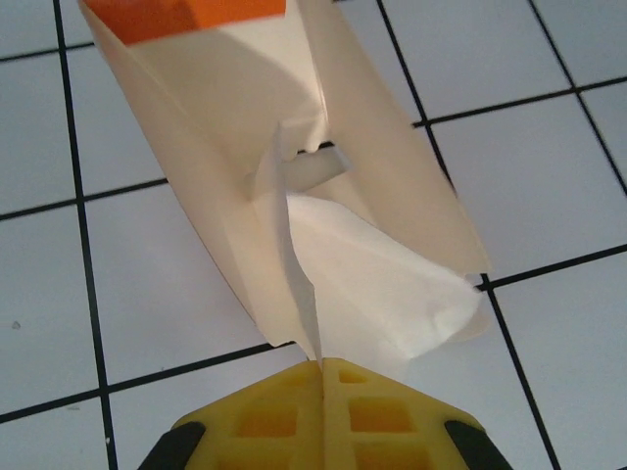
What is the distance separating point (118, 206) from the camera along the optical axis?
20.7cm

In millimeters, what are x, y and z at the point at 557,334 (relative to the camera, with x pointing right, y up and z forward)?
(127, -49, 199)

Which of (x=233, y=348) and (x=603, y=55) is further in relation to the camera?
(x=603, y=55)

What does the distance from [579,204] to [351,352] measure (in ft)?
0.515

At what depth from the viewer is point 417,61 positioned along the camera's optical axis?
0.240 meters

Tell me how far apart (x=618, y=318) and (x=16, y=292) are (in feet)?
1.023

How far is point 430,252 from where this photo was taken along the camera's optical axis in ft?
0.658

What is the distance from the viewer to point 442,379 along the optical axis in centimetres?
19.1

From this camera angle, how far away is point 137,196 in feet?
0.687

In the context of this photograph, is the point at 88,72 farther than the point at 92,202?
Yes

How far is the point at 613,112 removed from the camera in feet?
0.773

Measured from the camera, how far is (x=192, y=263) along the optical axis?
20.1 centimetres

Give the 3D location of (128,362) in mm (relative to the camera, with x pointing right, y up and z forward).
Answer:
(-90, -60, 187)

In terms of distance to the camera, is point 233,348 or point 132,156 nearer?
point 233,348

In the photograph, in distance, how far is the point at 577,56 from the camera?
0.245m

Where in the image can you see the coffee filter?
(382,274)

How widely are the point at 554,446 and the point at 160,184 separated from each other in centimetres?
24.0

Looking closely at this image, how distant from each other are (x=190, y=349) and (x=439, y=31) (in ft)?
0.791
